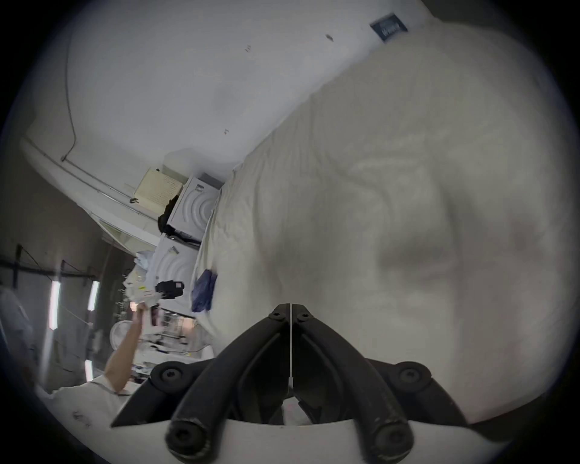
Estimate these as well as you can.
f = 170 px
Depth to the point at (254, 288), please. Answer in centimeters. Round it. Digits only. 42
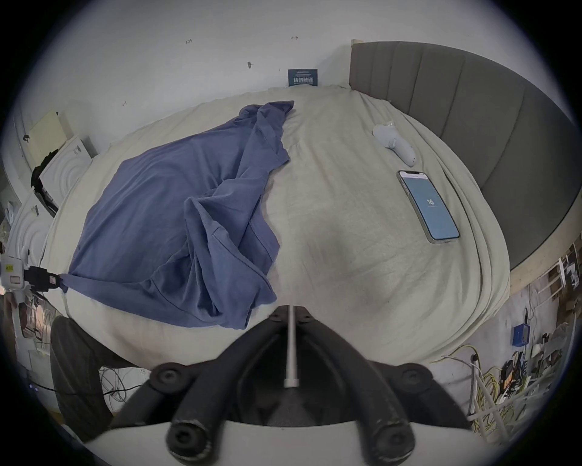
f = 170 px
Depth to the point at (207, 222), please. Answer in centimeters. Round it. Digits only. 16
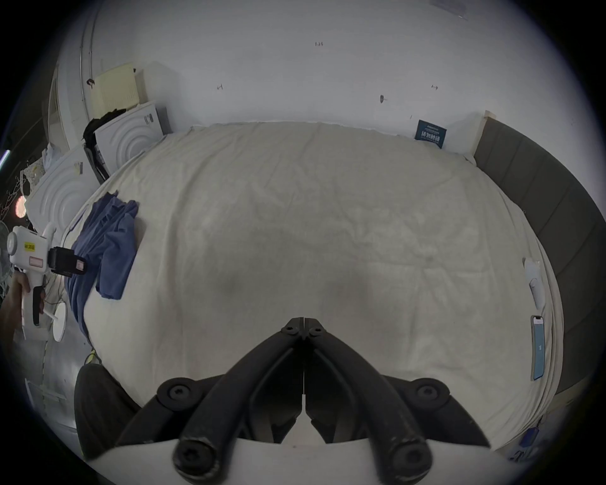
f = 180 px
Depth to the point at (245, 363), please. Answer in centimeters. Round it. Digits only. 6
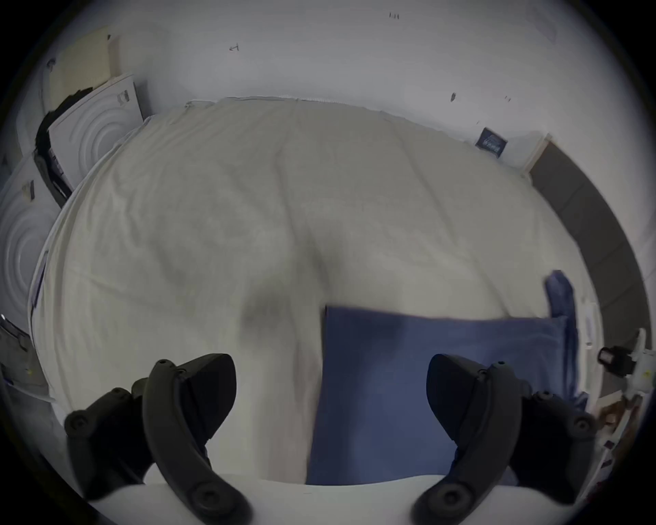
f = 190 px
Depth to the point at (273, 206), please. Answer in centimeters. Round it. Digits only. 22
